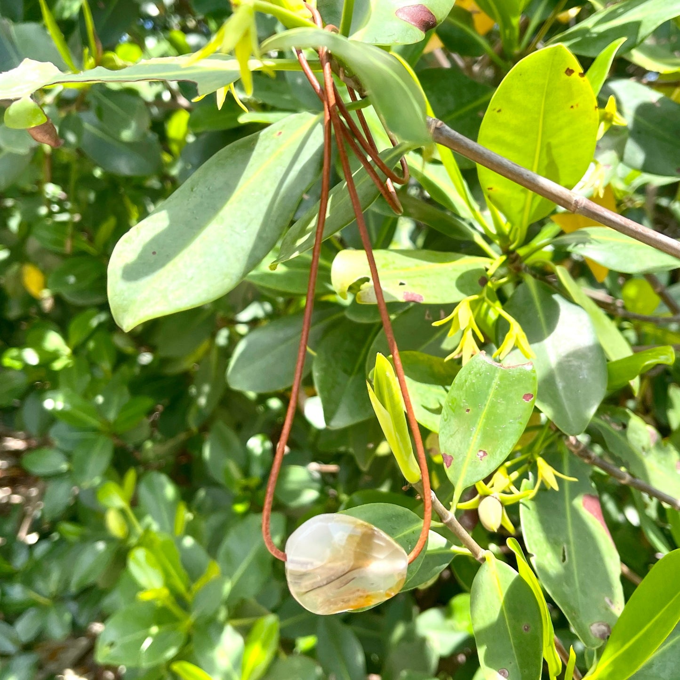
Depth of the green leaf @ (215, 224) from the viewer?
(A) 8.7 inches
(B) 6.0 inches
A
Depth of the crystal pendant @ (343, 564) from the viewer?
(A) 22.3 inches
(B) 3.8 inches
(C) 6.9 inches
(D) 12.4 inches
C
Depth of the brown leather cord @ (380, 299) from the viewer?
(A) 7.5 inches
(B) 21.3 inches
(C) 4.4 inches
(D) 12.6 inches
A
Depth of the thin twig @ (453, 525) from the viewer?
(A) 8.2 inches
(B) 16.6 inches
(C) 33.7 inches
A
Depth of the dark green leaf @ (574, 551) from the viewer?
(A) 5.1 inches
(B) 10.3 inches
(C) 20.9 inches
B
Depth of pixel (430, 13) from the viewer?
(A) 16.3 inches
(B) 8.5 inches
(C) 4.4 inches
B
